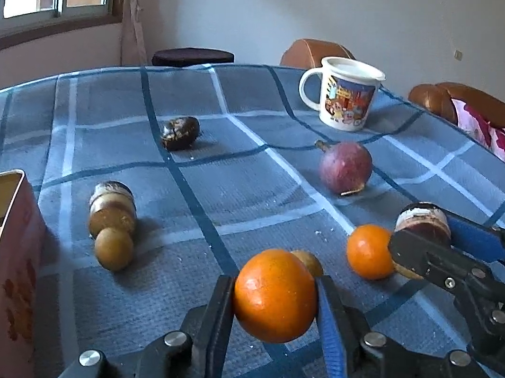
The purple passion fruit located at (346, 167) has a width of 0.050 m.
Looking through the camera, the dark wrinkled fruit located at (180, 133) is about 0.282 m away.
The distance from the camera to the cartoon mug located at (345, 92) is 0.381 m.
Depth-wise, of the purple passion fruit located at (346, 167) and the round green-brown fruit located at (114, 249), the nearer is the round green-brown fruit.
